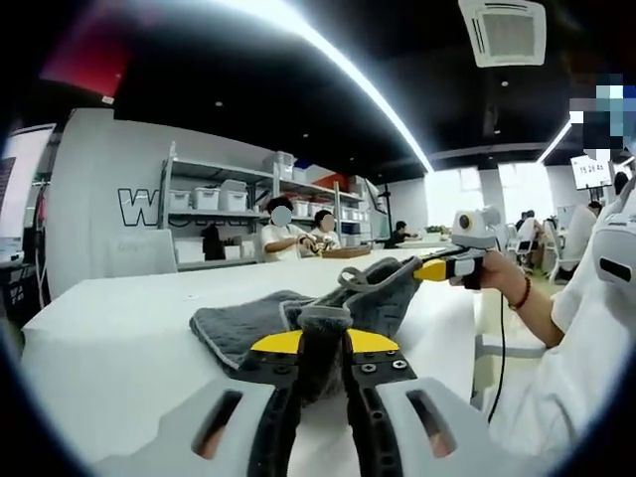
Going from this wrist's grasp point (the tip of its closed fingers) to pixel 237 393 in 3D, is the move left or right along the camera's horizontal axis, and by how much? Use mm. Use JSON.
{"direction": "left", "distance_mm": 26}

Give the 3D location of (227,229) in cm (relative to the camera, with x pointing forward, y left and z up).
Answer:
(283.2, 137.4, 13.3)

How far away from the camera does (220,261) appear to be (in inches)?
85.87

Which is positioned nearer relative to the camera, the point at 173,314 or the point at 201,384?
the point at 201,384

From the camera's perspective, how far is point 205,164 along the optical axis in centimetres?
200.1

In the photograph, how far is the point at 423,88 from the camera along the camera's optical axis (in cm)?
206.6

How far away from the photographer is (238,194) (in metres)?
2.332

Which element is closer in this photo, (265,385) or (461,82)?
(265,385)

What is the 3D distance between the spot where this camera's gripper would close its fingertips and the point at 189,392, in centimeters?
15.4

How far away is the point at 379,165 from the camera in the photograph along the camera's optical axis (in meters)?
4.739

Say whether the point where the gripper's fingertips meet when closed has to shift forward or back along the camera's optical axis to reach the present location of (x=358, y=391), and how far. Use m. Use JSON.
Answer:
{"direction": "back", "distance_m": 0.063}

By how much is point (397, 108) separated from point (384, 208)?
5.642 ft

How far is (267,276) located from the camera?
0.818m

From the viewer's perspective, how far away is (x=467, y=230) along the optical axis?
0.946 feet

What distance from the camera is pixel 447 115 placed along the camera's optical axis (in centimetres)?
261.0

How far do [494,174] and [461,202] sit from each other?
131.8 cm

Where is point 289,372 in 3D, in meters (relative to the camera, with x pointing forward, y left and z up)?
(0.068, 0.012, -0.051)

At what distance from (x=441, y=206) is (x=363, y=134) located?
9.764ft

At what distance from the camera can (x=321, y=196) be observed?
13.213ft

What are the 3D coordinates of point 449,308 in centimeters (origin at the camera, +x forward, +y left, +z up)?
(32.0, -23.5, -12.9)

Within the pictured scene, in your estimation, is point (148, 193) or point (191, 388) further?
point (148, 193)

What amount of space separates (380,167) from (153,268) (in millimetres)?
5032

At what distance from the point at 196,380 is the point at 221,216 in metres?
2.488

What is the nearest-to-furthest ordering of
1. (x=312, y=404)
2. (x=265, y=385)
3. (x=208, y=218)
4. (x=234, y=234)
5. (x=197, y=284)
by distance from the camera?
(x=265, y=385) → (x=312, y=404) → (x=197, y=284) → (x=208, y=218) → (x=234, y=234)

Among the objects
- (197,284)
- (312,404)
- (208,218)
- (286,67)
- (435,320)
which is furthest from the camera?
(208,218)

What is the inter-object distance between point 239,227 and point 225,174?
868 millimetres

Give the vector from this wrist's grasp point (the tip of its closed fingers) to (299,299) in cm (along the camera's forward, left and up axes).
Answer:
(26.6, 4.0, -6.7)
